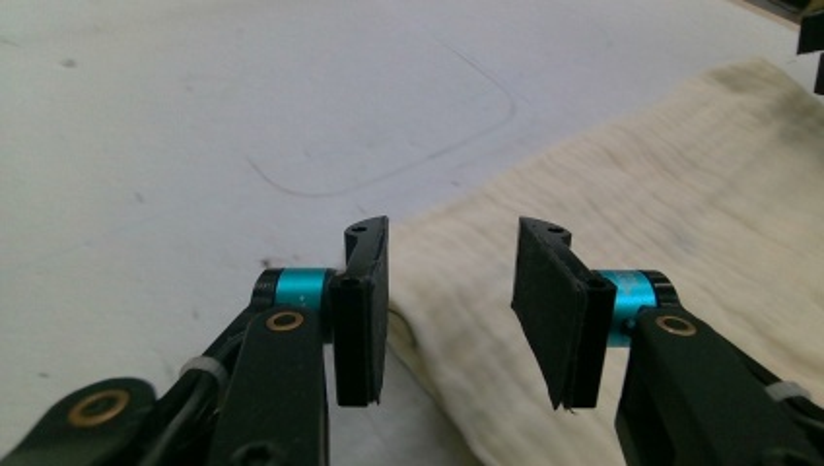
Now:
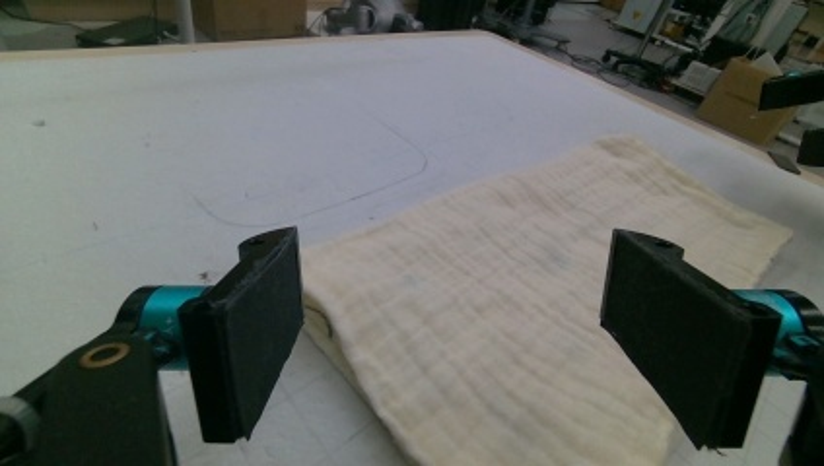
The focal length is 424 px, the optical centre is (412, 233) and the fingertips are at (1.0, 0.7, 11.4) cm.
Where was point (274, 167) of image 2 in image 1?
[337, 117]
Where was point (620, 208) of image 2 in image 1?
[752, 166]
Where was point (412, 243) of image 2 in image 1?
[505, 222]
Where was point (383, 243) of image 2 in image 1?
[470, 223]
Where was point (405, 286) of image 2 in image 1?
[499, 279]
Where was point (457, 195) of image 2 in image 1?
[556, 154]
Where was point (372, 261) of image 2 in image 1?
[457, 247]
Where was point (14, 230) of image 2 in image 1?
[52, 203]
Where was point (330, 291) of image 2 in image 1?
[410, 291]
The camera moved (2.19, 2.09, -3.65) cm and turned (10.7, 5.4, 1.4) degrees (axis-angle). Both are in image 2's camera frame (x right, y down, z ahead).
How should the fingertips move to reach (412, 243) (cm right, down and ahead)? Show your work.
In image 1: (505, 222)
Lens distortion: small
Without the rotation = (505, 222) rotated by (-10.7, -5.4, -1.4) degrees = (465, 300)
Shift in y = 300 − 243 = 57 px
Pixels from centre = 300 − 233 = 67 px
Depth = (focal length × move down − pixels from centre × move ahead) / shift = (424 × 2.09 − 67 × (-3.65)) / 57 = (886.16 − (-244.55)) / 57 = 1130.71 / 57 = 19.8 cm
Right of the camera = (x − centre x) × depth / focal length = (412 − 412) × 19.8 / 424 = 0.0 cm
Down from the camera = (y − centre y) × depth / focal length = (243 − 233) × 19.8 / 424 = 0.5 cm
Offset = (right, down, depth) − fingertips = (0.0, 0.5, 19.8) − (1.0, 0.7, 11.4) = (-1.0, -0.2, 8.4) cm
Between the fingers? no
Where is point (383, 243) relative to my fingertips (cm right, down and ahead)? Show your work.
In image 1: (470, 223)
Lens distortion: small
Without the rotation = (470, 223) rotated by (-10.7, -5.4, -1.4) degrees = (431, 302)
Shift in y = 302 − 243 = 59 px
Pixels from centre = 302 − 233 = 69 px
Depth = (focal length × move down − pixels from centre × move ahead) / shift = (424 × 2.09 − 69 × (-3.65)) / 59 = (886.16 − (-251.85)) / 59 = 1138.01 / 59 = 19.3 cm
Right of the camera = (x − centre x) × depth / focal length = (383 − 412) × 19.3 / 424 = -1.3 cm
Down from the camera = (y − centre y) × depth / focal length = (243 − 233) × 19.3 / 424 = 0.5 cm
Offset = (right, down, depth) − fingertips = (-1.3, 0.5, 19.3) − (1.0, 0.7, 11.4) = (-2.3, -0.2, 7.9) cm
Between the fingers? no
